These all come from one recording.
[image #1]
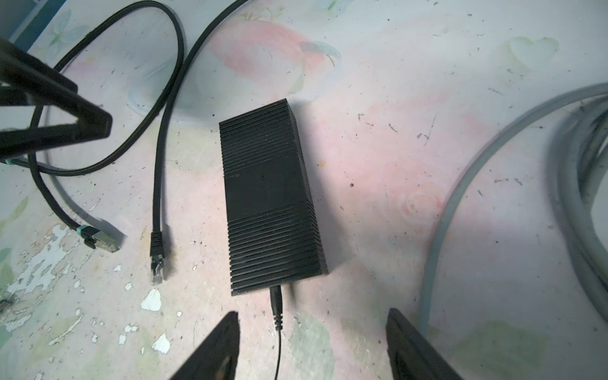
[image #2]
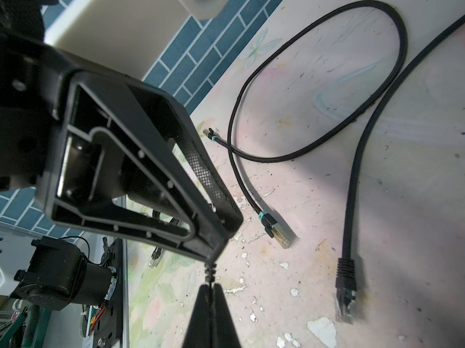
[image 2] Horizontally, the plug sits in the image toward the right.
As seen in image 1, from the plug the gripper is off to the right.
